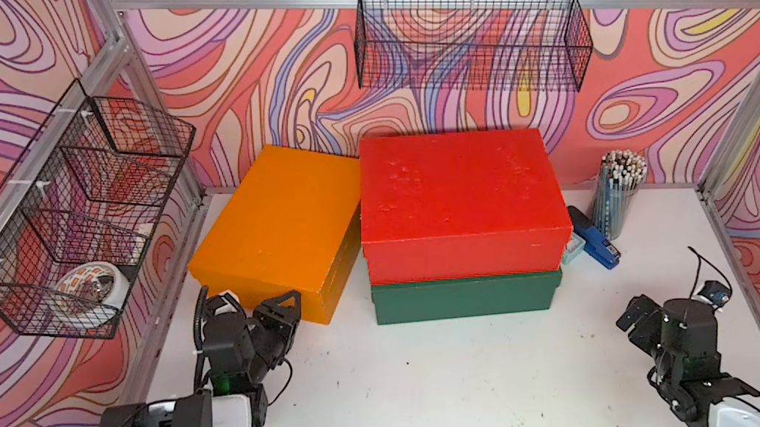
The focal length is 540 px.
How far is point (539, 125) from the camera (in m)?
1.14
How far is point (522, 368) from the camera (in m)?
0.96
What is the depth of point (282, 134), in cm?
115.7
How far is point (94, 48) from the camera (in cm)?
90.2
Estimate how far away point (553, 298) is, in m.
1.00
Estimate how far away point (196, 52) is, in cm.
100.6
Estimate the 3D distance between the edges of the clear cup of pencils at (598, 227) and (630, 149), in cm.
16.8
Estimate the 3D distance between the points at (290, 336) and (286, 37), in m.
0.55
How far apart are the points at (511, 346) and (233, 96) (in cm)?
73.4
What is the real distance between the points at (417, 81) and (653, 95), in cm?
48.1
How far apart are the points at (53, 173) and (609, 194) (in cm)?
91.8
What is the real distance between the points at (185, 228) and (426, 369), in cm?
65.5
